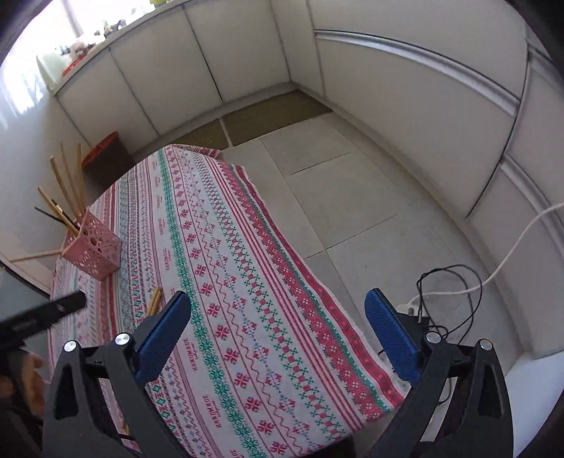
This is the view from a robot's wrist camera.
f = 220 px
camera depth of the loose chopsticks at (154,301): 0.249 m.
camera depth of the tablecloth at (247,282): 0.238 m.
camera depth of the holder at (93,248): 0.251 m.
camera depth of the point at (280,248): 0.270 m.
camera depth of the point at (217,128): 1.034 m.
camera depth of the point at (290,201): 0.639 m.
depth to the point at (402,271): 0.449 m.
